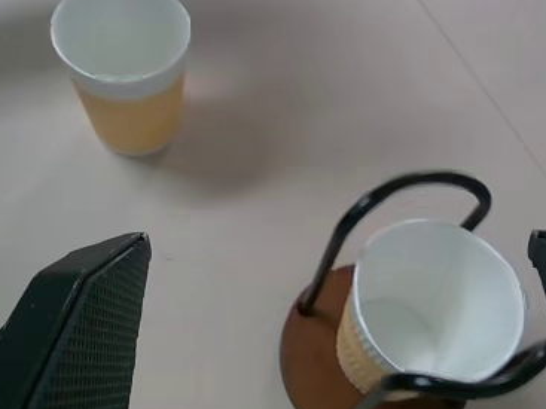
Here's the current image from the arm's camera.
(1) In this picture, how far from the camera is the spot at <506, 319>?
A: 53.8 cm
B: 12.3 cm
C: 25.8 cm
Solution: C
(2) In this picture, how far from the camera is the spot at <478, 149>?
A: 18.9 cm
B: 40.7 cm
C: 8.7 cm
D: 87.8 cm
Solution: B
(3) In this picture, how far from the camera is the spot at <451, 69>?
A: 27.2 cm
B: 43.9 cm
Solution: B
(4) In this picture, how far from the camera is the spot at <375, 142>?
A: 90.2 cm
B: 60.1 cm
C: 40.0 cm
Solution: C
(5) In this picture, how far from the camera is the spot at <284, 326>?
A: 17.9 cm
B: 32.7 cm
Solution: B
